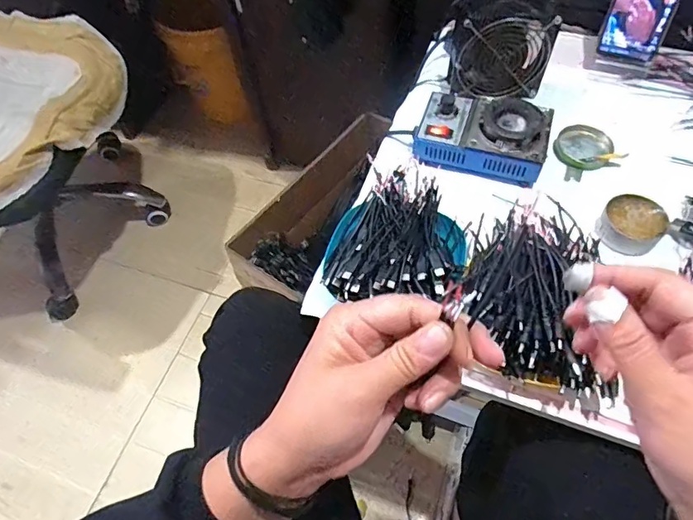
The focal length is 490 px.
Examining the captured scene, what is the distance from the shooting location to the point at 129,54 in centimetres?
120.3

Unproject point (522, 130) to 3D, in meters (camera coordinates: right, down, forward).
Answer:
(0.202, -0.149, 0.558)

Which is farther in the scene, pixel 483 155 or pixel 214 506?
pixel 483 155

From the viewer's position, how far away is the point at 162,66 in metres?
1.295

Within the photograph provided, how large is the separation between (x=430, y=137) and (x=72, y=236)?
0.929m

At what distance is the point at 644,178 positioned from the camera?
0.570 metres

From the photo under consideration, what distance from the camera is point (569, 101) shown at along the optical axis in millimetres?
648

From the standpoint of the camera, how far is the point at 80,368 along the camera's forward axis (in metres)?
1.048

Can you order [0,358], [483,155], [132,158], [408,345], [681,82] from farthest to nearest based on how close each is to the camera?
[132,158] → [0,358] → [681,82] → [483,155] → [408,345]

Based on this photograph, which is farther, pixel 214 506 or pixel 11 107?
pixel 11 107

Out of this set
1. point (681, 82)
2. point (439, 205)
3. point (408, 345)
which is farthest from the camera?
point (681, 82)

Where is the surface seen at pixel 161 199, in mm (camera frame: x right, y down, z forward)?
(-459, -149, 1200)

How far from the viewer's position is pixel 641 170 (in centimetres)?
57.5

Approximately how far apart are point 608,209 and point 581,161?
0.275 feet

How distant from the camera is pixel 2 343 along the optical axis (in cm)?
107.0

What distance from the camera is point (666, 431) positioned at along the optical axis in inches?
8.92

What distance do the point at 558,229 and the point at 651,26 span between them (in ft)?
1.175

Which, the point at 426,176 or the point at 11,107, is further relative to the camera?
the point at 11,107

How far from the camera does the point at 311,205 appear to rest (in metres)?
0.998

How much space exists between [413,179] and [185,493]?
0.362 m

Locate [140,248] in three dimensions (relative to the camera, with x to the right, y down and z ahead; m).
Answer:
(-0.506, -0.028, 1.190)

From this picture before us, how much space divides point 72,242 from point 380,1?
857mm

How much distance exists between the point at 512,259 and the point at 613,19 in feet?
1.356
